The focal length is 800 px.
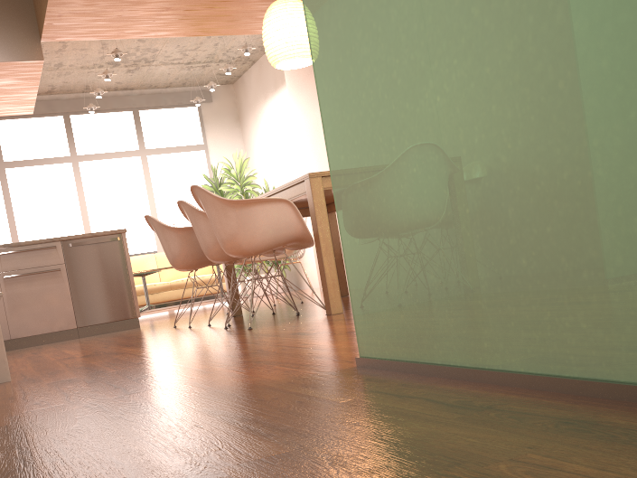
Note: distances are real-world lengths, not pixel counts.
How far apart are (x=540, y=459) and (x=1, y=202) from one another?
1181cm

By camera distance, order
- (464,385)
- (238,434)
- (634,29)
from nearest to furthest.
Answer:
(634,29) < (238,434) < (464,385)

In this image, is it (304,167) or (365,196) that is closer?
(365,196)

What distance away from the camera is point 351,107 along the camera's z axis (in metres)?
1.98

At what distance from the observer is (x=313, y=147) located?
28.9 ft

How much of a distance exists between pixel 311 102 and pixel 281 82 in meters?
2.75

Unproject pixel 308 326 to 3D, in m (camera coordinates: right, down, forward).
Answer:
(-0.05, 0.43, 3.93)

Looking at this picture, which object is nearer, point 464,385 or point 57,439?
point 464,385

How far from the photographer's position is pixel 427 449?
1111 millimetres

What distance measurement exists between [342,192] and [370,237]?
0.57ft

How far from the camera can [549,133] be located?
1.32m

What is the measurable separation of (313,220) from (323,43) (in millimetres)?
2536

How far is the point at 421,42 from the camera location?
1647mm

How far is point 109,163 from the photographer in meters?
12.3

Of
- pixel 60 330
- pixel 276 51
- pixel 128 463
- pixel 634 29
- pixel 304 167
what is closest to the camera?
pixel 634 29

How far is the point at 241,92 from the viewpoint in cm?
1290

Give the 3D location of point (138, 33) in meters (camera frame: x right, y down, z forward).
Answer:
(-1.74, -1.98, 8.07)

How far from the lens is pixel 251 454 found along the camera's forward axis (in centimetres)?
127

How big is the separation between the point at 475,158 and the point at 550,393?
0.46 metres

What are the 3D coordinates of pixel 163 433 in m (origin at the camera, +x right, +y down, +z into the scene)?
(-0.32, 0.39, 1.60)

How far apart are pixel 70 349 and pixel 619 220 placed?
190 inches

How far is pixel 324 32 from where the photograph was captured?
2054 millimetres
